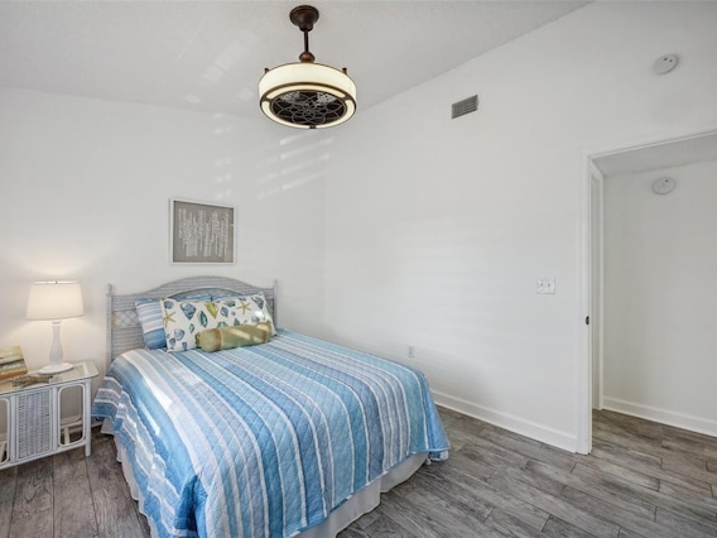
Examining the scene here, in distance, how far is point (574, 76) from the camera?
240 centimetres

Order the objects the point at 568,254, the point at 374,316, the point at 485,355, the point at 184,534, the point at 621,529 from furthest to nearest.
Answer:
the point at 374,316 → the point at 485,355 → the point at 568,254 → the point at 621,529 → the point at 184,534

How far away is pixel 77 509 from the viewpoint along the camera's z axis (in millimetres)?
1823

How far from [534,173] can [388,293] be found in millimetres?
1712

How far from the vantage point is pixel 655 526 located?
1714 mm

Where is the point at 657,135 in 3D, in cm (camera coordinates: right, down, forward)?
(177, -79, 208)

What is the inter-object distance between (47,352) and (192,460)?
214 centimetres

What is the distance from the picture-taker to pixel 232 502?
4.13 ft

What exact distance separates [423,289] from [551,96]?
1.80m

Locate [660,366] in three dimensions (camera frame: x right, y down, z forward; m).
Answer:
(2.48, 0.80, 2.89)

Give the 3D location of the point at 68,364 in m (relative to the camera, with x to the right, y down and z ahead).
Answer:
(-2.07, 0.68, 2.49)

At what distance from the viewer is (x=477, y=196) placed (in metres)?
2.90

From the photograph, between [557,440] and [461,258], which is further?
[461,258]

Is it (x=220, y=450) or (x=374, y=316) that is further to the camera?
(x=374, y=316)

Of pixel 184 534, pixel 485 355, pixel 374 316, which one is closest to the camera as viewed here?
pixel 184 534

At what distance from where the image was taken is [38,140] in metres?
2.57

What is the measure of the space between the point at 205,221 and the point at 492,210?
2.59 meters

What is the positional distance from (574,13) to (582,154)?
37.6 inches

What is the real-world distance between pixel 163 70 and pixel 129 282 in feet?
5.54

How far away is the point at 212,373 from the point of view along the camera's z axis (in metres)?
2.10

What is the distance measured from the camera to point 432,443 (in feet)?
6.95

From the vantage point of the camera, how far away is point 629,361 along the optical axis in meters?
3.05

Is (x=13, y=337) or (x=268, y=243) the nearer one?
(x=13, y=337)
